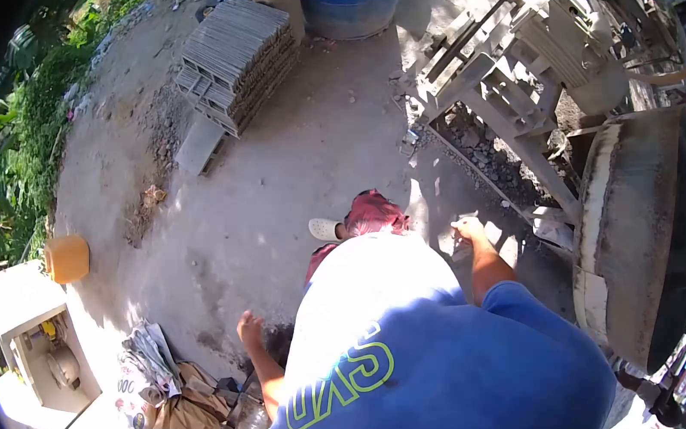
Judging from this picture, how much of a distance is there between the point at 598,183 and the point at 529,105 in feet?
1.54

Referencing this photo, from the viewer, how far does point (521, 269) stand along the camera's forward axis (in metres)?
1.34

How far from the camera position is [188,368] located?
1.24 meters

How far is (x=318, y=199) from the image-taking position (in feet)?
4.38

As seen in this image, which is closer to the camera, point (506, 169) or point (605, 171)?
point (605, 171)

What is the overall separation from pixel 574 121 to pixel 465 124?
0.79m

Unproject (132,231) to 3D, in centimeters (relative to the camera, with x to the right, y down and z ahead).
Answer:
(-152.2, 8.9, 144.4)

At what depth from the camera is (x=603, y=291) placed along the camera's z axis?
23.70 inches

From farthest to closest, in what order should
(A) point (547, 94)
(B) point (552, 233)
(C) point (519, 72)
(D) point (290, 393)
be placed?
(C) point (519, 72) > (B) point (552, 233) > (A) point (547, 94) > (D) point (290, 393)

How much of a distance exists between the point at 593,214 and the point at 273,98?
62.98 inches

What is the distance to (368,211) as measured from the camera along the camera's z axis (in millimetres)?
674

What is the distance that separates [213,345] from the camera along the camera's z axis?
1.40 m

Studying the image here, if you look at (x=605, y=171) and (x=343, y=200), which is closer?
(x=605, y=171)

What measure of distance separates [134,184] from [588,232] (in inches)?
100.78

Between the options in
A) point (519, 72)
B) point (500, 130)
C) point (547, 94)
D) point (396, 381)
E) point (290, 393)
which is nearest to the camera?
point (396, 381)

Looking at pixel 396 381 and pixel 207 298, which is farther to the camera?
pixel 207 298

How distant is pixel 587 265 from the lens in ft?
2.29

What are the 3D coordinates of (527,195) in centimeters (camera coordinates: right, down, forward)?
(103.4, -12.5, 122.5)

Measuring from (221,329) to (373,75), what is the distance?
1.71 metres

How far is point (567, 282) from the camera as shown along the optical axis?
1.20 m

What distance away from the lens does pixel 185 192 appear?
52.36 inches

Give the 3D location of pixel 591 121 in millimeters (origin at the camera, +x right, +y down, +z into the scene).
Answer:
(1414, -584, 944)

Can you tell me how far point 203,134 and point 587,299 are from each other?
78.69 inches
